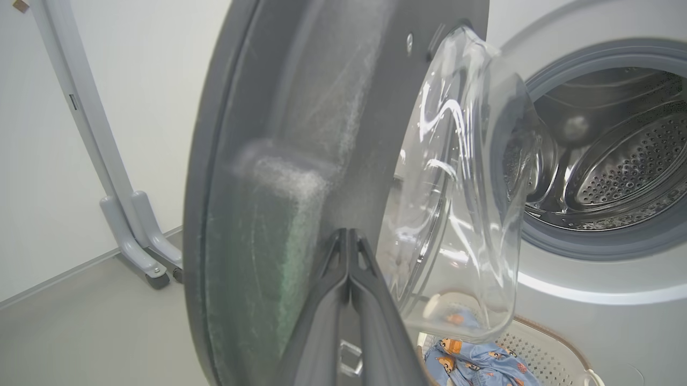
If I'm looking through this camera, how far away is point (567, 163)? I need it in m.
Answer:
0.680 meters.
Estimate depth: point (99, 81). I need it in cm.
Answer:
62.4 centimeters.
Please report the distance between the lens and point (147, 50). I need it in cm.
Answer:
67.2 centimeters.
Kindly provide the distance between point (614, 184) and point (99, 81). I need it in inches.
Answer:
51.1 inches.
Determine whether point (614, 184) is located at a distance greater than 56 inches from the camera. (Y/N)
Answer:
N.
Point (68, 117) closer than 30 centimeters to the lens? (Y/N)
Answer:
N.
